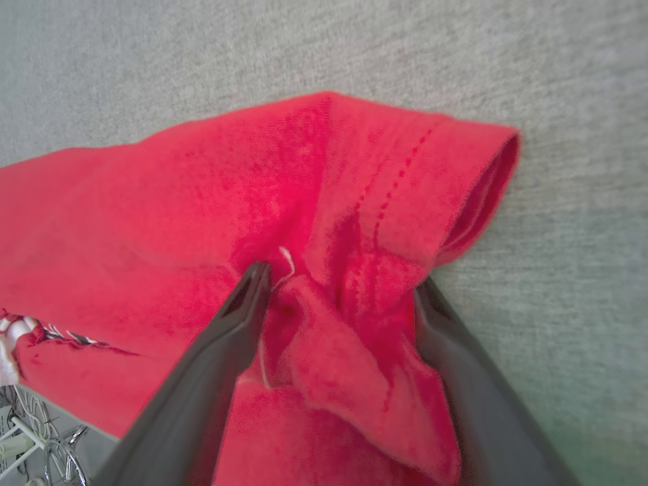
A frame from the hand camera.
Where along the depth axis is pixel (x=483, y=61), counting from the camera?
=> Approx. 7.7 centimeters
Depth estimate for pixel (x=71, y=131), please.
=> Approx. 17.2 centimeters
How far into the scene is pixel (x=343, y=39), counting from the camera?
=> Approx. 9.3 centimeters
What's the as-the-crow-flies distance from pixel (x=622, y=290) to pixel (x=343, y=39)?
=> Approx. 9.4 centimeters
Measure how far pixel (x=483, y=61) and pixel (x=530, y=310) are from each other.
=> Approx. 6.2 centimeters
